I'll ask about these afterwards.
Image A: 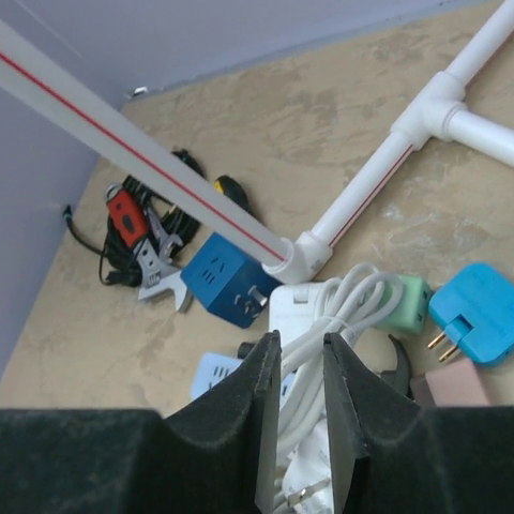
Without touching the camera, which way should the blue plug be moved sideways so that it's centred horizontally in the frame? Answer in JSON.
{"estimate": "left"}
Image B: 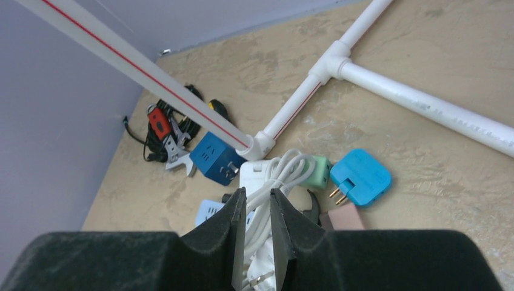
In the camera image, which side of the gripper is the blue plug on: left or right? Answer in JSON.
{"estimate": "right"}
